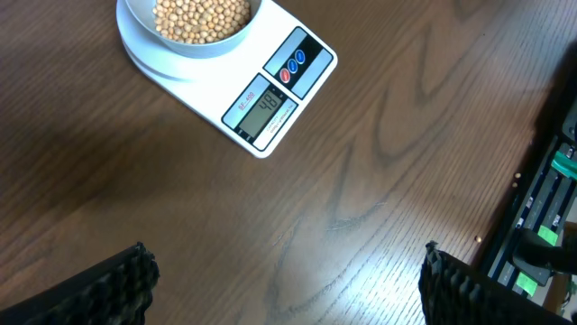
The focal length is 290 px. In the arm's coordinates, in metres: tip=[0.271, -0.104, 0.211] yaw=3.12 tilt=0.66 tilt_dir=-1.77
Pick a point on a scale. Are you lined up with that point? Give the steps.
Scale: at (249, 88)
Going straight down, the gripper lands at: (260, 233)
Offset right in the picture: about -0.017 m
Offset up in the picture: about 0.150 m
Picture right, in the arm's axes = (cos(yaw), sin(yaw)) = (cos(3.12), sin(3.12)) = (-1.000, 0.022)
Picture up, in the arm's axes = (-sin(yaw), cos(yaw)) = (-0.022, -1.000)
Move = offset right * picture right + offset up * picture up = -0.017 * (-1.000, 0.022) + 0.150 * (-0.022, -1.000) = (0.014, -0.150) m
Goal = tip + move = (0.271, -0.104) + (0.014, -0.150) = (0.285, -0.254) m
Length of the move = sqrt(0.014^2 + (-0.150)^2) = 0.151 m
Lined up (within 0.02 m)? 0.151 >= 0.02, so no
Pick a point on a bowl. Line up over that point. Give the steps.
Bowl: at (199, 51)
Going straight down, the gripper lands at: (260, 233)
Offset right in the picture: about -0.061 m
Offset up in the picture: about 0.161 m
Picture right, in the arm's axes = (cos(yaw), sin(yaw)) = (cos(3.12), sin(3.12)) = (-1.000, 0.022)
Picture up, in the arm's axes = (-sin(yaw), cos(yaw)) = (-0.022, -1.000)
Move = offset right * picture right + offset up * picture up = -0.061 * (-1.000, 0.022) + 0.161 * (-0.022, -1.000) = (0.057, -0.162) m
Goal = tip + move = (0.271, -0.104) + (0.057, -0.162) = (0.328, -0.266) m
Length of the move = sqrt(0.057^2 + (-0.162)^2) = 0.172 m
Lined up already (within 0.02 m)? 0.172 >= 0.02, so no
